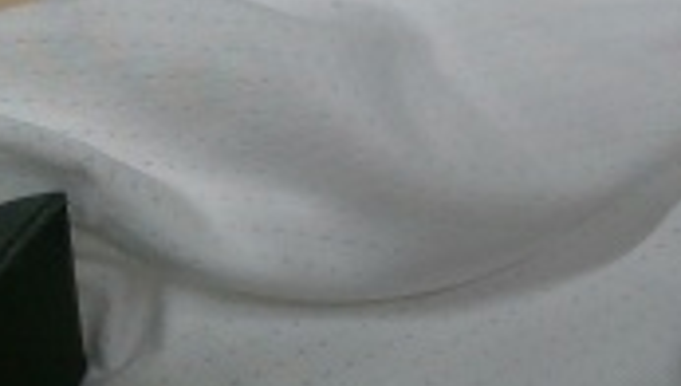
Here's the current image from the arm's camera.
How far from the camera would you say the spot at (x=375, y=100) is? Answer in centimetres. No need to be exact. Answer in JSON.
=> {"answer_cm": 10}
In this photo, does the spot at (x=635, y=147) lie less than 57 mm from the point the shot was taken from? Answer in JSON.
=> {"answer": false}
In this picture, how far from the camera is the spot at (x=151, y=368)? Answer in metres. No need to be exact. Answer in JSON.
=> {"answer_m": 0.09}
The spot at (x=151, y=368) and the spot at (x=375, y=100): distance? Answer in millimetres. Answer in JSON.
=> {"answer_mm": 39}
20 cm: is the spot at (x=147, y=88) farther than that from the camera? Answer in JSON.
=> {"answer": false}
